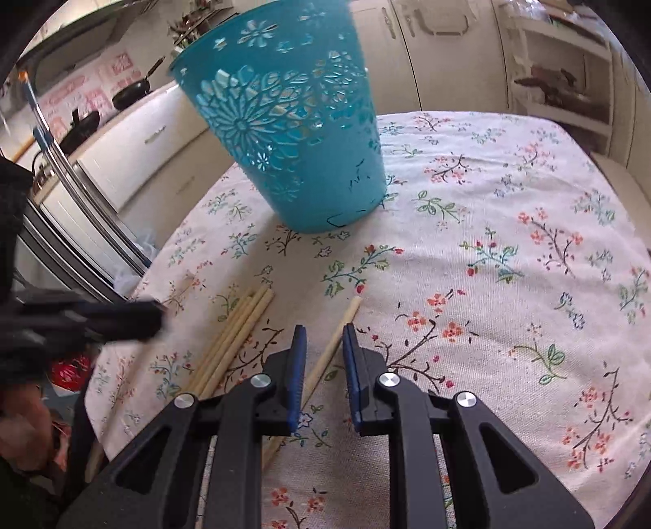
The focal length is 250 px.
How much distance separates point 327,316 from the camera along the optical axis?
0.141m

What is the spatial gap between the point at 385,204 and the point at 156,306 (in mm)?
168

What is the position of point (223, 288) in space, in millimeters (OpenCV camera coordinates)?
(-81, 13, 186)

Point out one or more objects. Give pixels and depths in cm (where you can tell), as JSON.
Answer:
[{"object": "lone chopstick", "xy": [337, 335]}, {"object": "flowered tablecloth", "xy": [488, 244], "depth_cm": 13.1}, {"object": "teal openwork basket", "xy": [285, 122], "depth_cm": 11.6}]

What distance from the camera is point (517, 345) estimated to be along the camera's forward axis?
0.296 ft

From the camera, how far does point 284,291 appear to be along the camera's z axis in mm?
164

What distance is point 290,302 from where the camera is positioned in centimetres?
15.7

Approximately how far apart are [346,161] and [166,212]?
1.230 metres

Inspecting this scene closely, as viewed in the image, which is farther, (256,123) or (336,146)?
(336,146)

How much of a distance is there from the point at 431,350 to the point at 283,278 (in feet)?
0.352

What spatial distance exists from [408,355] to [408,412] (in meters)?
0.051

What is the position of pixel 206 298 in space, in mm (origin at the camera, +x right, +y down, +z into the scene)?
(-97, 21, 186)

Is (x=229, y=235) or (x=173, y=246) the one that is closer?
(x=229, y=235)

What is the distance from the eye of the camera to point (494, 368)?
89 millimetres

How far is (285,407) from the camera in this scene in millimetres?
71

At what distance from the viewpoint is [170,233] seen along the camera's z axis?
3.570 ft

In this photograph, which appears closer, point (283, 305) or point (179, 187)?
point (283, 305)

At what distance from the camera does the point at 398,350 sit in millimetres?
115
